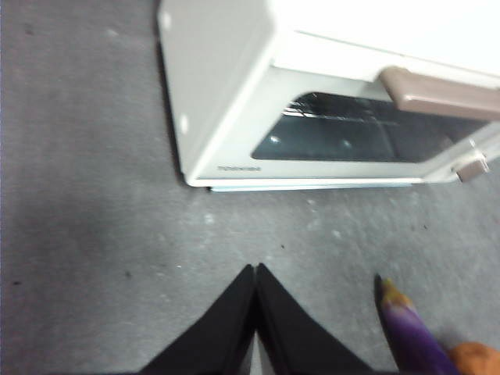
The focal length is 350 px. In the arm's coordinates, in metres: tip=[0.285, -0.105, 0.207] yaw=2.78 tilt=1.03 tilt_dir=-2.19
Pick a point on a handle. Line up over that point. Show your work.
Handle: pixel (416, 93)
Where the gripper would land: (160, 363)
Gap right in the image ≈ 0.096 m
Gap up in the image ≈ 0.122 m
Image right, in the arm's axes = (cos(yaw), sin(yaw)) = (cos(2.78), sin(2.78)) = (-0.935, 0.354)
Image up, in the arm's axes = (-sin(yaw), cos(yaw)) = (-0.354, -0.935)
Move = gap right × image right + gap up × image up = 0.096 × (-0.935, 0.354) + 0.122 × (-0.354, -0.935) = (-0.133, -0.080) m
Target = tip + move = (0.285, -0.105) + (-0.133, -0.080) = (0.152, -0.185) m
Length of the move = √((-0.133)² + (-0.080)²) = 0.155 m
Lined up before moving (within 0.02 m)? 0.155 ≥ 0.02, so no
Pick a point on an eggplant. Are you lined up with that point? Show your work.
Eggplant: pixel (417, 351)
Where the gripper would land: (160, 363)
Gap right in the image ≈ 0.236 m
Gap up in the image ≈ 0.022 m
Image right, in the arm's axes = (cos(yaw), sin(yaw)) = (cos(2.78), sin(2.78)) = (-0.935, 0.354)
Image up, in the arm's axes = (-sin(yaw), cos(yaw)) = (-0.354, -0.935)
Move = gap right × image right + gap up × image up = 0.236 × (-0.935, 0.354) + 0.022 × (-0.354, -0.935) = (-0.228, 0.063) m
Target = tip + move = (0.285, -0.105) + (-0.228, 0.063) = (0.057, -0.042) m
Length of the move = √((-0.228)² + 0.063²) = 0.237 m
Lined up (within 0.02 m)? 0.237 ≥ 0.02, so no
